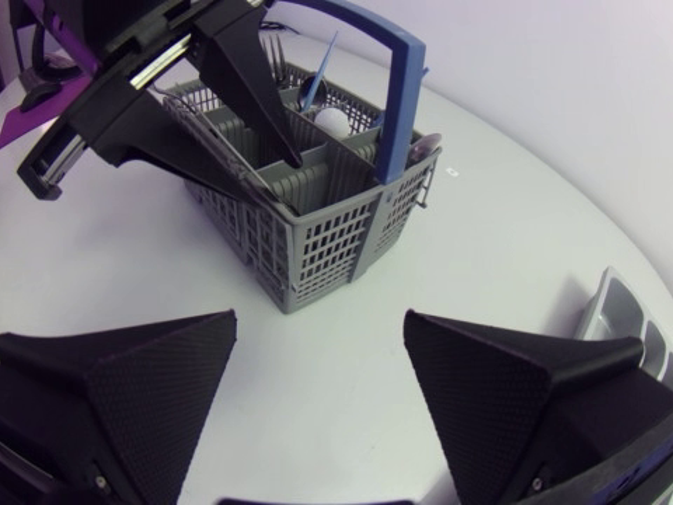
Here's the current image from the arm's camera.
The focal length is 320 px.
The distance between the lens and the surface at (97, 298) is 23.0 centimetres.
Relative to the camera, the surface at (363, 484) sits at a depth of 18.2 centimetres.
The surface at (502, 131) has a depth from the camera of 58.4 centimetres.
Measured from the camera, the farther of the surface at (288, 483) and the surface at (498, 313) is the surface at (498, 313).
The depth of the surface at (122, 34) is 8.0 centimetres.
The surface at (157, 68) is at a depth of 11.0 centimetres.
